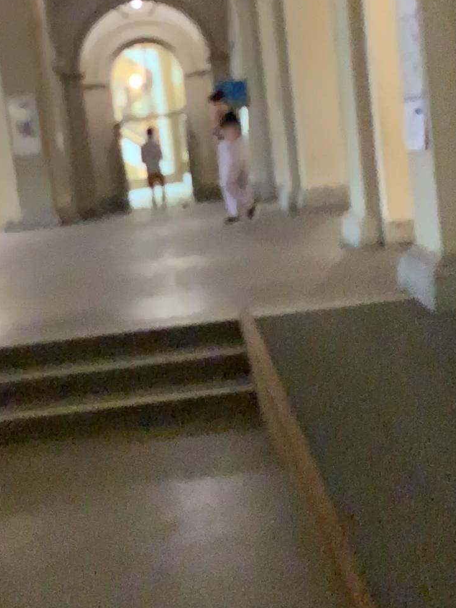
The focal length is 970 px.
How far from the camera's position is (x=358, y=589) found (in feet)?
9.39

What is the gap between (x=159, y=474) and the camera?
4.39 metres

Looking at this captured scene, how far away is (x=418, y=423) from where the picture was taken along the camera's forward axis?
4.00 meters

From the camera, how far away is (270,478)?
4199 mm

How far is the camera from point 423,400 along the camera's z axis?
167 inches
